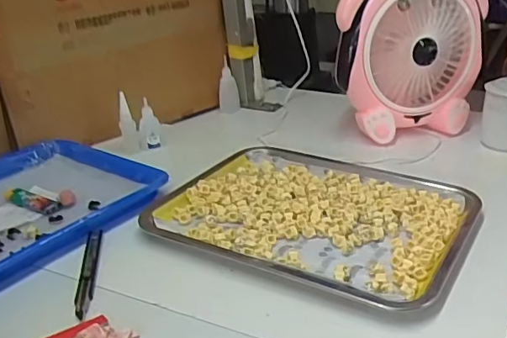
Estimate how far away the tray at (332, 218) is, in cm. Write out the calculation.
Edge pixels: (149, 205), (440, 296)
True size across the view ≈ 36.6 cm
Size in the image = √((440 - 149)² + (296 - 205)²) = 305 px
Focal length ≈ 510 px
Distance = focal length × true size / size in the image = 510 × 36.6 / 305 = 61.2 cm
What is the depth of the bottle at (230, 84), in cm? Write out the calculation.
Edge pixels: (226, 57), (226, 113)
True size across the view ≈ 10.6 cm
Size in the image = 113 - 57 = 56 px
Distance = focal length × true size / size in the image = 510 × 10.6 / 56 = 96.5 cm
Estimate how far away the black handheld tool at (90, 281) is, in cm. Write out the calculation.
Edge pixels: (97, 230), (79, 320)
True size across the view ≈ 9.6 cm
Size in the image = √((97 - 79)² + (320 - 230)²) = 92 px
Distance = focal length × true size / size in the image = 510 × 9.6 / 92 = 53.2 cm
